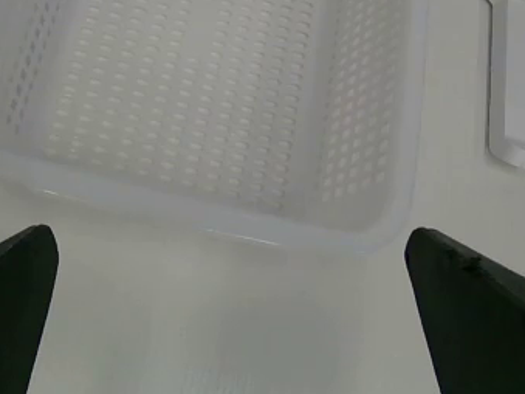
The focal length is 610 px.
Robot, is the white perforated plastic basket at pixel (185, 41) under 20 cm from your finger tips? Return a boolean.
False

